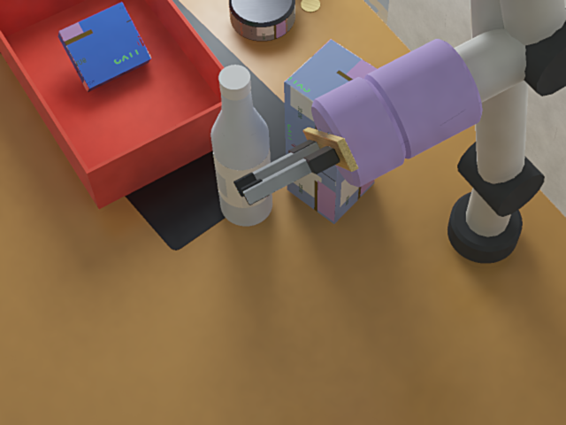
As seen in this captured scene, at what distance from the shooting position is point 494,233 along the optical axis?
108.7 cm

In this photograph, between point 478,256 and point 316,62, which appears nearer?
point 316,62

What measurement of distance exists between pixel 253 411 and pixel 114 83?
46.0cm

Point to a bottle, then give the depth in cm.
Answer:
(239,147), 101.7 cm

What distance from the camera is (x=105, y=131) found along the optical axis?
1.212 metres

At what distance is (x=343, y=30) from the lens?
4.240ft

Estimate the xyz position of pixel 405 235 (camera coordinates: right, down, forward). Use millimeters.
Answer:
(138, 26, 1134)

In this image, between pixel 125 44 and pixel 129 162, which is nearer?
pixel 129 162

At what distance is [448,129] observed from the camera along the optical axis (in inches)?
29.25

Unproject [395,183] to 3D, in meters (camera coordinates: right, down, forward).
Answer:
(0.131, -0.033, 1.171)

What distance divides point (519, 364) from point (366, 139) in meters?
0.435

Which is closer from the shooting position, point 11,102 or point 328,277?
point 328,277

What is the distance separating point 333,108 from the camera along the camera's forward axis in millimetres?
727

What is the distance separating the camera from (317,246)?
44.47 inches

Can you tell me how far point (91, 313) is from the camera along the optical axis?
1092mm

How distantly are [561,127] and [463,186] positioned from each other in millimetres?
582

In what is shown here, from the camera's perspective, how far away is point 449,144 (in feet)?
3.929

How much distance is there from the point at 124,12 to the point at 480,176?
49.9 cm
